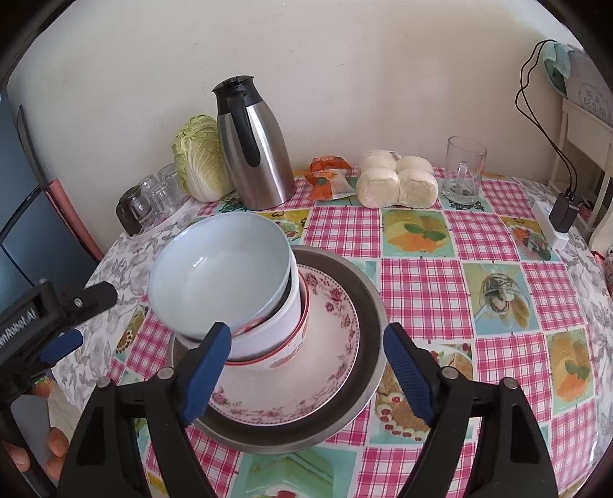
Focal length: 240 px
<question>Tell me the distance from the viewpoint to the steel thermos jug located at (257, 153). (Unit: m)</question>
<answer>0.346 meters.</answer>
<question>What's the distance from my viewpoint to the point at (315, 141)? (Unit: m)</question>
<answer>0.535 meters.</answer>
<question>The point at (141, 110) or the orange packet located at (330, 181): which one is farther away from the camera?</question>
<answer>The point at (141, 110).</answer>
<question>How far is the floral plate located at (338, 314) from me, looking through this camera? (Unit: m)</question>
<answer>0.237 meters.</answer>
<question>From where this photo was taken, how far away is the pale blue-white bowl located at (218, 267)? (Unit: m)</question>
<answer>0.187 meters.</answer>
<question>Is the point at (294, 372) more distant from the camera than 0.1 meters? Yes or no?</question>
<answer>Yes.</answer>
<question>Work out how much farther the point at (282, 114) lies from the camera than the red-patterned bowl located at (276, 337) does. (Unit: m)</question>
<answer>0.333 meters.</answer>
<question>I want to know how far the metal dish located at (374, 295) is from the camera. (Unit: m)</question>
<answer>0.221 meters.</answer>
